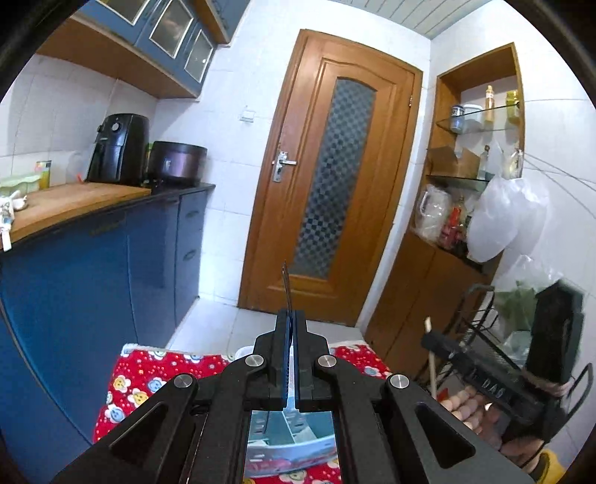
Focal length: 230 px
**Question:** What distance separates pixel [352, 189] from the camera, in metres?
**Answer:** 1.31

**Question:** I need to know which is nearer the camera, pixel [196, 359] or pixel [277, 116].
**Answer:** pixel [196, 359]

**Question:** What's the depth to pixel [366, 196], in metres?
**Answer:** 1.32

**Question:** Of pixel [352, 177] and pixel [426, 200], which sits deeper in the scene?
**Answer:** pixel [352, 177]

